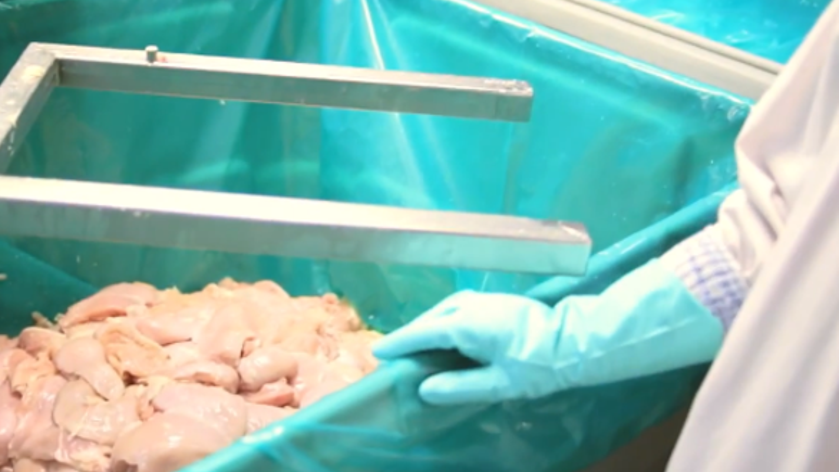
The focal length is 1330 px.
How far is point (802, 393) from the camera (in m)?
1.027
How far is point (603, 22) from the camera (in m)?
1.515
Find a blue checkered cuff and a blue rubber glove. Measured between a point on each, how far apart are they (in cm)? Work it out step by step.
Blue checkered cuff: pixel (709, 274), depth ≈ 109.4 cm
Blue rubber glove: pixel (561, 337), depth ≈ 107.2 cm
Difference across the image ≈ 13.5 cm
Depth difference = 109.4 - 107.2 = 2.2 cm
Total distance = sqrt(difference across the image^2 + depth difference^2) = sqrt(13.5^2 + 2.2^2) = 13.7 cm
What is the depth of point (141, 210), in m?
0.993
